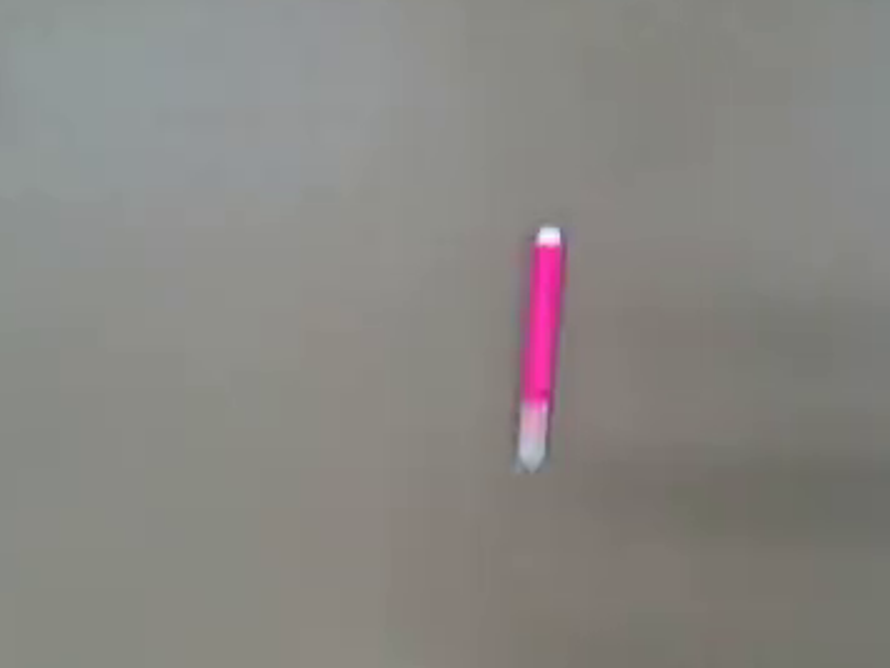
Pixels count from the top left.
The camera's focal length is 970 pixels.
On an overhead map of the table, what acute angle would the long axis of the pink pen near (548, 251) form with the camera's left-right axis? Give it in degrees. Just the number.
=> 86
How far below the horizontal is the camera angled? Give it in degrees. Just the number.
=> 81
